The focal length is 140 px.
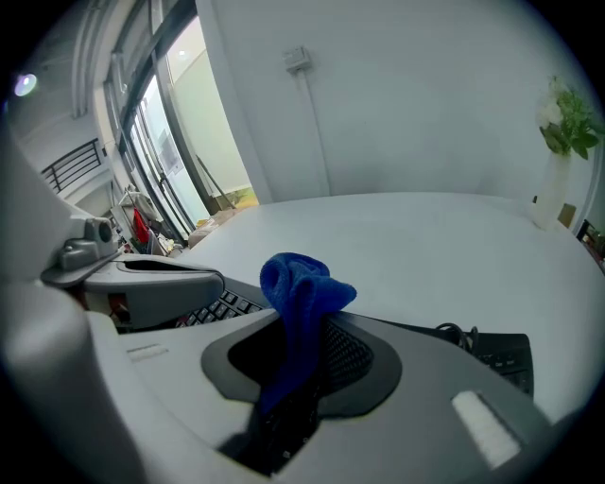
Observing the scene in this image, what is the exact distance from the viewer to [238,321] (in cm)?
7.1

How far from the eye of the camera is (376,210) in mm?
309

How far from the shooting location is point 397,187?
473mm

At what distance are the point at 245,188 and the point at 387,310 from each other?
1281 millimetres

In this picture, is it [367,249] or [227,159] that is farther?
[227,159]

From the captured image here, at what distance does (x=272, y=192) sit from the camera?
665mm

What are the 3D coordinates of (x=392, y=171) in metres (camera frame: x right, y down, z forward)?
(0.321, -0.245, 0.446)

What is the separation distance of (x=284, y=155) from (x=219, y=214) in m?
0.60

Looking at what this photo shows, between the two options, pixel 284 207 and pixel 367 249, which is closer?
pixel 367 249

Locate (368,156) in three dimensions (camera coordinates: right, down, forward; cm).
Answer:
(22.7, -29.5, 44.7)

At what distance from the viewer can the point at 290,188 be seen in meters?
0.63

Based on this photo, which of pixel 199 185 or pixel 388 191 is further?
pixel 199 185

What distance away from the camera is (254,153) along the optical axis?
55.4 cm

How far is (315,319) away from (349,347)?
31mm

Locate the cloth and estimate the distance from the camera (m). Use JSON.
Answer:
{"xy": [297, 283], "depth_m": 0.092}

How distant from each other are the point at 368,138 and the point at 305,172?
0.894 feet

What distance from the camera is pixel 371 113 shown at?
355 millimetres

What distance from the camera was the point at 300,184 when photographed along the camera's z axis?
23.78 inches
